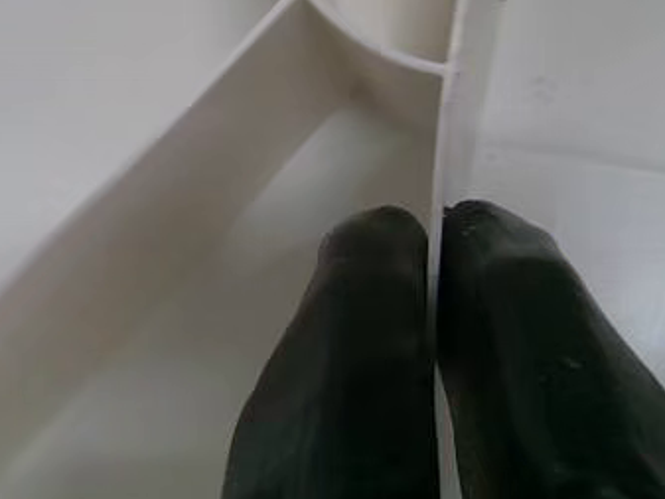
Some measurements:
Prompt: The thin rib located at (458, 83): more than 0.049 m from the lens or not?
Response: Yes.

Prompt: The point at (575, 79): more than 0.2 m from the lens or not?
Response: No.

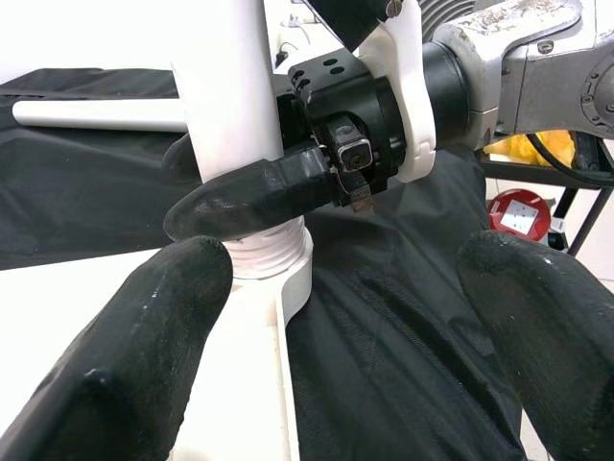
Prompt: The corner socket located at (271, 273): more than 0.1 m from the lens or not?
Response: Yes.

Prompt: The point at (214, 72): more than 0.1 m from the lens or not?
Response: Yes.

